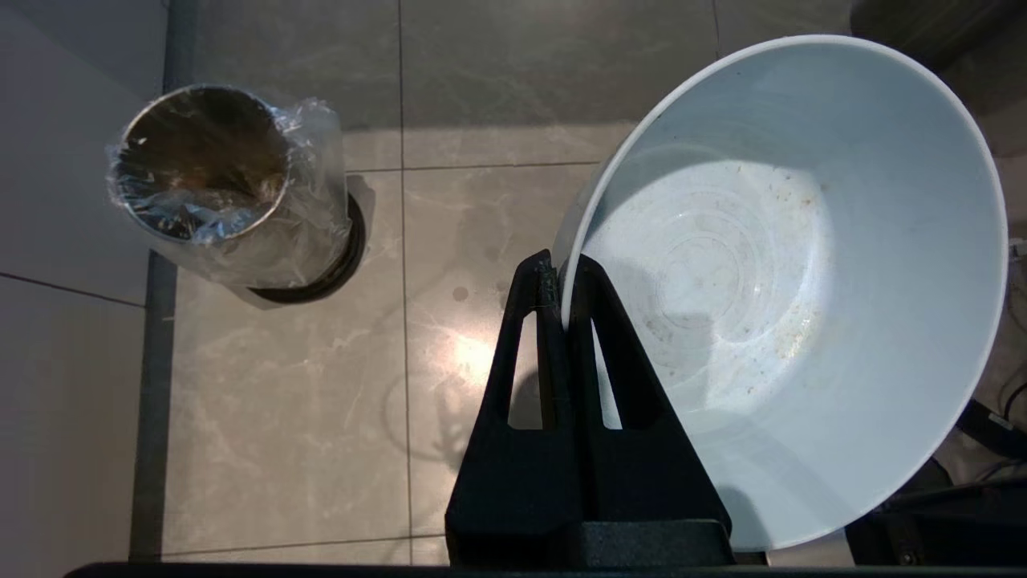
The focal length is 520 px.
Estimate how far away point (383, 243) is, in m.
0.870
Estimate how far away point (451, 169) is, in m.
0.898
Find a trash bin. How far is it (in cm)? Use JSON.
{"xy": [221, 181], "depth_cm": 69.8}
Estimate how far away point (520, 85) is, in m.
0.932
